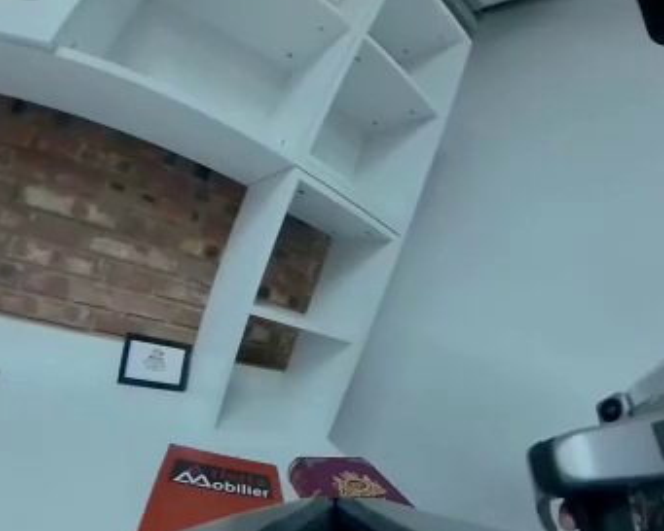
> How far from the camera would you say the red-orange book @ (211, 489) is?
10.8 inches
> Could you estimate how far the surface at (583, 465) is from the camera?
3.0 inches
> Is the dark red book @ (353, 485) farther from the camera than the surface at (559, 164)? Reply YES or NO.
NO
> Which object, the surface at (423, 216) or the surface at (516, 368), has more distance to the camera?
The surface at (423, 216)
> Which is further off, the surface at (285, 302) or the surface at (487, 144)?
The surface at (487, 144)
